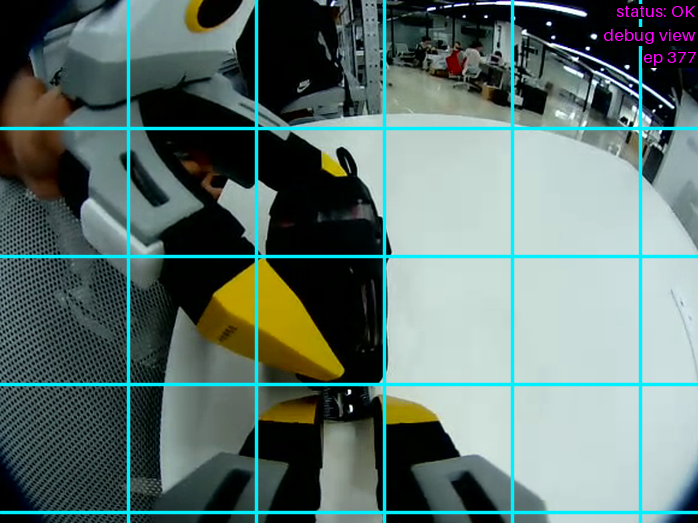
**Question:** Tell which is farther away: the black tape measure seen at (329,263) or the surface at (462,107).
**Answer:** the surface at (462,107)

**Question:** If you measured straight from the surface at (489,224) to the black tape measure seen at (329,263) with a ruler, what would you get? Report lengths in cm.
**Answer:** about 17.5 cm

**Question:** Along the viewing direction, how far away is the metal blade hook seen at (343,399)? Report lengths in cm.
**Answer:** about 10.5 cm

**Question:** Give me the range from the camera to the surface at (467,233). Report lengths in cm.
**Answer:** about 19.3 cm

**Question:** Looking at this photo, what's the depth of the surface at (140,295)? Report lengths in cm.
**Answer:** about 15.5 cm

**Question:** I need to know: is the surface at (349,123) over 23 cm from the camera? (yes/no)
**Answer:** yes

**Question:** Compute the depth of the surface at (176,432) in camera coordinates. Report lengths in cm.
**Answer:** about 10.5 cm

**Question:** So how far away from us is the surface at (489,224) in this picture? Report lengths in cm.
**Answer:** about 19.9 cm

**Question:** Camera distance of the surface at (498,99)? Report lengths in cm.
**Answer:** about 304.6 cm

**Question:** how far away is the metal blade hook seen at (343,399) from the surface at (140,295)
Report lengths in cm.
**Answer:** about 18.0 cm

